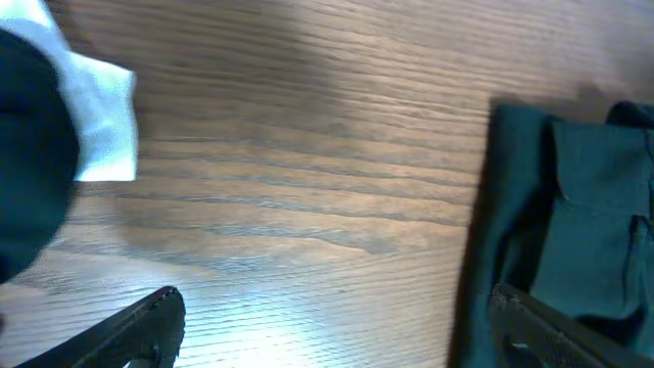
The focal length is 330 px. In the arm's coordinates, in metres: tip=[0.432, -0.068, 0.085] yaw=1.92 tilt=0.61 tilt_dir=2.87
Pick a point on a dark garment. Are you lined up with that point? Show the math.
Dark garment: pixel (572, 216)
Going straight down, the gripper lands at: (262, 249)
Error right in the image ≈ 0.181 m
Error up in the image ≈ 0.019 m
Image right, in the arm's axes = (cos(yaw), sin(yaw)) = (cos(1.92), sin(1.92)) = (-0.342, 0.940)
Image up, in the arm's axes = (-sin(yaw), cos(yaw)) = (-0.940, -0.342)
Move = error right × image right + error up × image up = 0.181 × (-0.342, 0.940) + 0.019 × (-0.940, -0.342) = (-0.080, 0.164) m
New position = tip + move = (0.432, -0.068) + (-0.080, 0.164) = (0.352, 0.096) m
Length of the move = √((-0.080)² + 0.164²) = 0.182 m
Lined up (within 0.02 m)? 0.182 ≥ 0.02, so no
